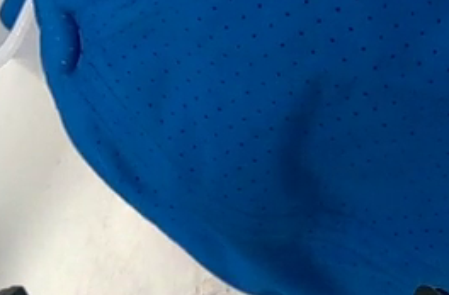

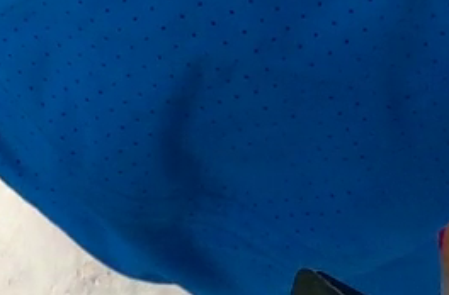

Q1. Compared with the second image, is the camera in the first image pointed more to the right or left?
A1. Left

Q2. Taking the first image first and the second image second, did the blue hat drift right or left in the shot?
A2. Left

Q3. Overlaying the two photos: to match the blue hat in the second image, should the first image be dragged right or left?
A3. Left

